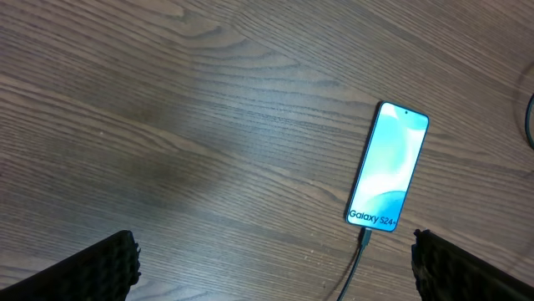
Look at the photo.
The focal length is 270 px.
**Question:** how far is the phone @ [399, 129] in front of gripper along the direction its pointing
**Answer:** In the pointing direction, the distance still to close between the jaws and the phone @ [399, 129] is 9.6 in.

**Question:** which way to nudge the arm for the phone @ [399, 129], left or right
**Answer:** Measured against the claw, the phone @ [399, 129] lies right.

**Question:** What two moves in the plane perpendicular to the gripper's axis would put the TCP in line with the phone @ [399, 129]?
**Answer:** The sideways and vertical offset from the gripper's axis to the phone @ [399, 129] is 6.5 in to the right and 2.0 in down.

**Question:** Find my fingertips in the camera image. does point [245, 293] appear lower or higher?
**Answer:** Point [245, 293] is lower in the camera image.

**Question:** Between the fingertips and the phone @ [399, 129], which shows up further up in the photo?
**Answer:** In the photo, the phone @ [399, 129] appears further up.

